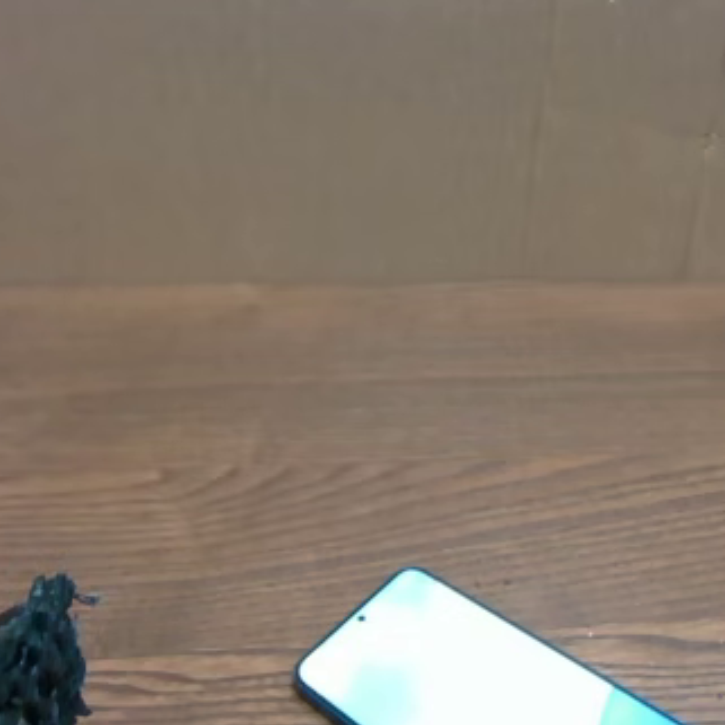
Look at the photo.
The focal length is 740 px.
Along the gripper's pointing direction, the phone near (457, 694) lies ahead of the fingertips by 123 mm.
Lining the jaws up with the phone near (457, 694) requires a translation of 9 mm right and 154 mm down.
